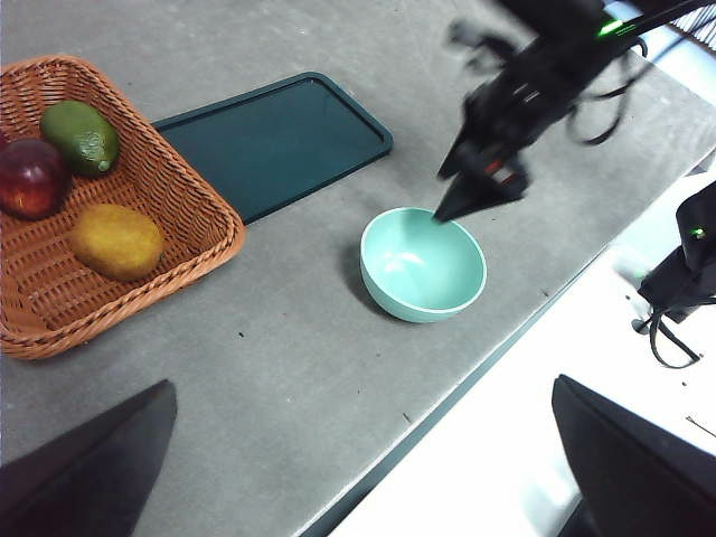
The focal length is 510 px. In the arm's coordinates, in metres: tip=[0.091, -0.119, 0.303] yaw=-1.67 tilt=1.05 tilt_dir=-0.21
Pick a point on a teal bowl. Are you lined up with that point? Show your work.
Teal bowl: at (423, 262)
Going straight down, the gripper lands: below the image
Error right in the image ~ 0.113 m
Error up in the image ~ 0.285 m
Image right, in the arm's axes = (cos(yaw), sin(yaw)) = (cos(-1.67), sin(-1.67)) = (-0.099, -0.995)
Image up, in the arm's axes = (-sin(yaw), cos(yaw)) = (0.995, -0.099)
Move = error right * image right + error up * image up = 0.113 * (-0.099, -0.995) + 0.285 * (0.995, -0.099) = (0.272, -0.141) m
New position = tip + move = (0.091, -0.119) + (0.272, -0.141) = (0.363, -0.260) m
Distance to move = sqrt(0.272**2 + (-0.141)**2) = 0.306 m
Lined up (within 0.02 m)? 0.306 >= 0.02, so no
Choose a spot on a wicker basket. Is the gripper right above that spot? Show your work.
Wicker basket: at (190, 190)
Going straight down, the gripper lands: below the image
Error right in the image ~ -0.115 m
Error up in the image ~ 0.279 m
Image right, in the arm's axes = (cos(yaw), sin(yaw)) = (cos(-1.67), sin(-1.67)) = (-0.099, -0.995)
Image up, in the arm's axes = (-sin(yaw), cos(yaw)) = (0.995, -0.099)
Move = error right * image right + error up * image up = -0.115 * (-0.099, -0.995) + 0.279 * (0.995, -0.099) = (0.289, 0.087) m
New position = tip + move = (0.091, -0.119) + (0.289, 0.087) = (0.380, -0.032) m
Distance to move = sqrt(0.289**2 + 0.087**2) = 0.302 m
Lined up (within 0.02 m)? 0.302 >= 0.02, so no
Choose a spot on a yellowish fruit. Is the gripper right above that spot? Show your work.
Yellowish fruit: at (115, 239)
Going straight down, the gripper lands: below the image
Error right in the image ~ -0.160 m
Error up in the image ~ 0.218 m
Image right, in the arm's axes = (cos(yaw), sin(yaw)) = (cos(-1.67), sin(-1.67)) = (-0.099, -0.995)
Image up, in the arm's axes = (-sin(yaw), cos(yaw)) = (0.995, -0.099)
Move = error right * image right + error up * image up = -0.160 * (-0.099, -0.995) + 0.218 * (0.995, -0.099) = (0.233, 0.138) m
New position = tip + move = (0.091, -0.119) + (0.233, 0.138) = (0.324, 0.019) m
Distance to move = sqrt(0.233**2 + 0.138**2) = 0.271 m
Lined up (within 0.02 m)? 0.271 >= 0.02, so no
